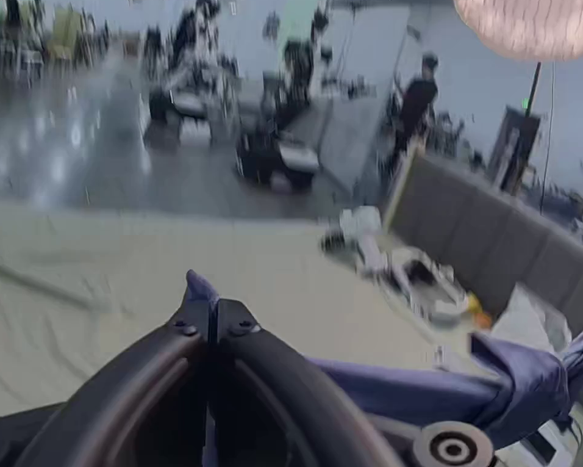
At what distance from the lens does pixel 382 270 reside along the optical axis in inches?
44.70

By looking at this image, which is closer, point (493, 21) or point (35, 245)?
point (35, 245)

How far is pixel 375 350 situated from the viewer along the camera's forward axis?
32.49 inches

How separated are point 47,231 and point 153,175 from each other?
183.2 cm

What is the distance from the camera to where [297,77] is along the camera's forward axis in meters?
2.713

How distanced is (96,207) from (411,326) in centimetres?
177.5

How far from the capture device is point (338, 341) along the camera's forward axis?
819 mm

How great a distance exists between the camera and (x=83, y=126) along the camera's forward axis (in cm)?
295.2

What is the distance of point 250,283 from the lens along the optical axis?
0.916m

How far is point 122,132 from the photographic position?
3104 mm

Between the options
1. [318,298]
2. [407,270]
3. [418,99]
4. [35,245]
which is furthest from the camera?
[418,99]

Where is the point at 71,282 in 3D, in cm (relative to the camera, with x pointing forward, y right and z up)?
(65.8, -47.4, -13.0)

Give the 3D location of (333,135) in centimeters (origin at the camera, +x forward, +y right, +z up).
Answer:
(370.1, 48.0, 105.0)

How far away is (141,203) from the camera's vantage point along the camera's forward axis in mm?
2048

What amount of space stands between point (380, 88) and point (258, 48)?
3.531 meters

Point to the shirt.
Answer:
[455,378]

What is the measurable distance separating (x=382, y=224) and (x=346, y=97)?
164.4 centimetres

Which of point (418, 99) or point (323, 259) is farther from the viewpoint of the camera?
point (418, 99)
